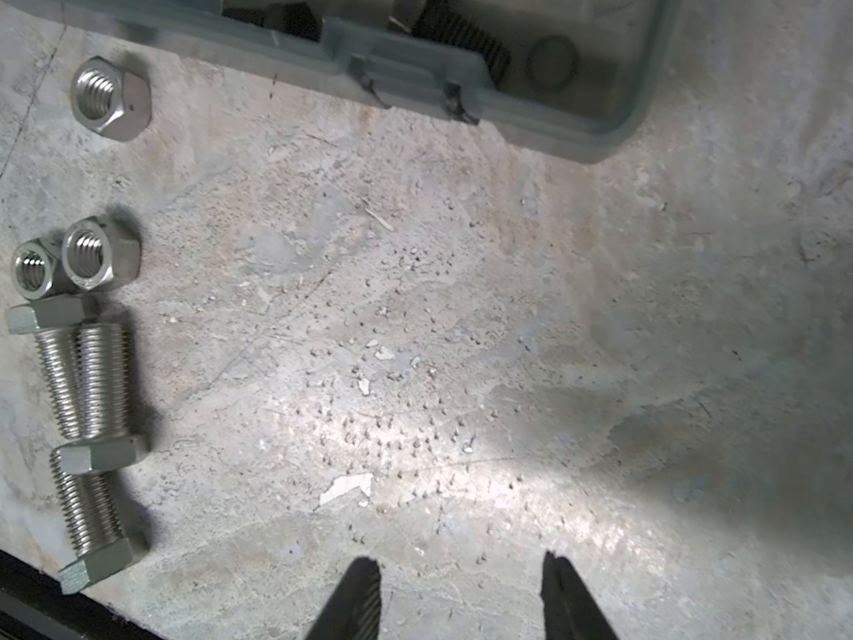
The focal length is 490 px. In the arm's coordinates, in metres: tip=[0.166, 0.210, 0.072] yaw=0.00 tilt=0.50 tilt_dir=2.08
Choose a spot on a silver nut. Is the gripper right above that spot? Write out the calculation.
Silver nut: pixel (109, 93)
Going straight down, the gripper lands at: (503, 462)
Offset right in the image ≈ -0.144 m
Offset up in the image ≈ 0.121 m
Image right, in the arm's axes = (cos(yaw), sin(yaw)) = (cos(0.00), sin(0.00)) = (1.000, 0.000)
Image up, in the arm's axes = (-sin(yaw), cos(yaw)) = (0.000, 1.000)
Move = offset right × image right + offset up × image up = -0.144 × (1.000, 0.000) + 0.121 × (0.000, 1.000) = (-0.144, 0.121) m
New position = tip + move = (0.166, 0.210) + (-0.144, 0.121) = (0.022, 0.331) m
Distance to move = √((-0.144)² + 0.121²) = 0.188 m
Lined up (within 0.02 m)? 0.188 ≥ 0.02, so no
